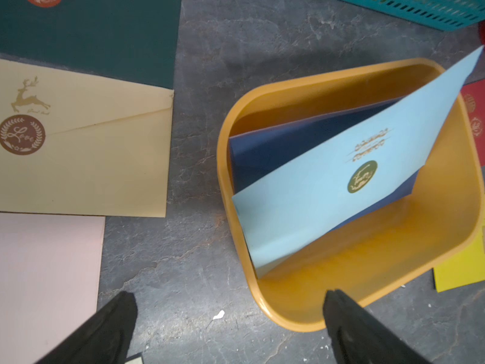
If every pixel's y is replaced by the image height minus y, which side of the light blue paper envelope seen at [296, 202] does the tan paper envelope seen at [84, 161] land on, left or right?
left
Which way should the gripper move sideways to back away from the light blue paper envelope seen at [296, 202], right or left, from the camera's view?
left
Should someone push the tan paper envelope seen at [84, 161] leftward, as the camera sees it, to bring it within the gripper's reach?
no
